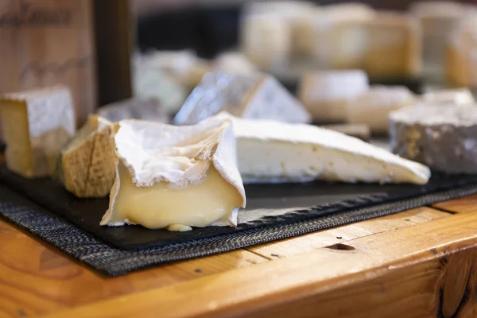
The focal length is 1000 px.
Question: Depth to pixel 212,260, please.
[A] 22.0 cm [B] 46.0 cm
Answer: B

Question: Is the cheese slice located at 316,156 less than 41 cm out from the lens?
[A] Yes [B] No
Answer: B

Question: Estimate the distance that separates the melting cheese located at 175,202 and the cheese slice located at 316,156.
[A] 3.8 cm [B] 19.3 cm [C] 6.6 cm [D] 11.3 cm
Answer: D

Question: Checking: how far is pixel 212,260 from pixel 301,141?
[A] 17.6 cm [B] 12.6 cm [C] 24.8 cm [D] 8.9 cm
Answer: B

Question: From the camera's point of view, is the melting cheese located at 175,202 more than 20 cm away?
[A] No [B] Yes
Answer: B

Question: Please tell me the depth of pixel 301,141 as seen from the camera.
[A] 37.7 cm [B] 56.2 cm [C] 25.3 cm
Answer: B

